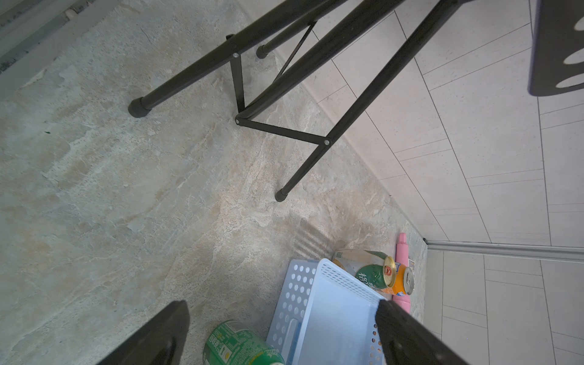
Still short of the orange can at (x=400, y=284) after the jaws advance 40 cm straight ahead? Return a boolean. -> False
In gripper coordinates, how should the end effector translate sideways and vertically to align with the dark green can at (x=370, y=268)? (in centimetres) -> Right 16.3 cm, down 20.5 cm
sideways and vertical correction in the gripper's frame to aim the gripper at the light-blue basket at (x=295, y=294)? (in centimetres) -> Right 1.8 cm, down 18.1 cm
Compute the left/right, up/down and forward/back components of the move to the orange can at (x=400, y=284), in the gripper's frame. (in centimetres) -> Right 24.3 cm, down 26.4 cm, forward 23.3 cm
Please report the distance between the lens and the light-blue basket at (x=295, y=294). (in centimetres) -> 30.9 cm
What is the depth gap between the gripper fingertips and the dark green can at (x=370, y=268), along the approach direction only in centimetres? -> 21.8 cm
